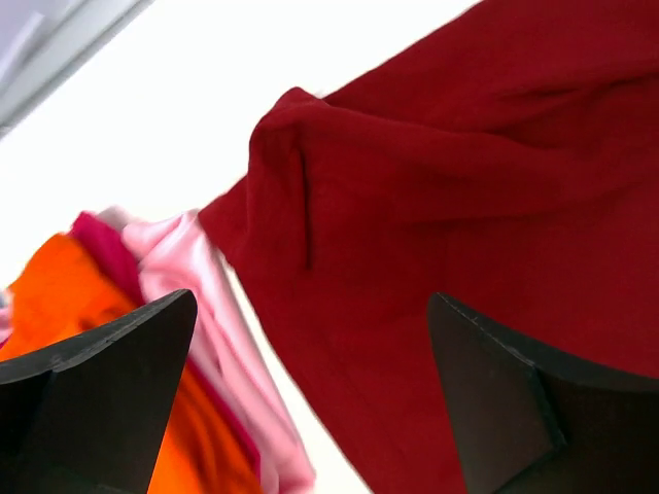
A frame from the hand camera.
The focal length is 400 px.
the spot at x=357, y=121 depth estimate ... 21.3 centimetres
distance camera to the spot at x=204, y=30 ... 25.1 centimetres
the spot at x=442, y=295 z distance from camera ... 13.6 centimetres
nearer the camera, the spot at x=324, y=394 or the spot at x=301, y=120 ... the spot at x=301, y=120
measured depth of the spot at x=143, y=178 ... 27.9 centimetres
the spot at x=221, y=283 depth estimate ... 26.6 centimetres
